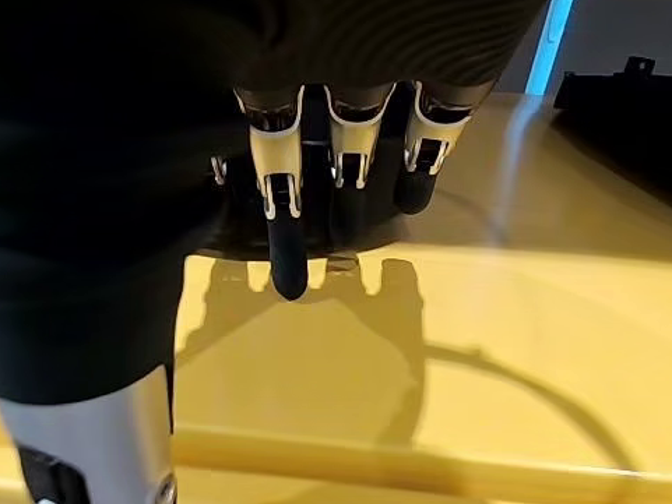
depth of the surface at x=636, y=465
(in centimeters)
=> 11.6 centimeters.
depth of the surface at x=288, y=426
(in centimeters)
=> 11.9 centimeters.
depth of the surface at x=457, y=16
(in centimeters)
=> 7.4 centimeters.
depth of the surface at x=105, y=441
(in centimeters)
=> 6.4 centimeters.
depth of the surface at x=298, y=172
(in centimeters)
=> 15.4 centimeters.
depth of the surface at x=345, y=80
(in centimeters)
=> 8.6 centimeters.
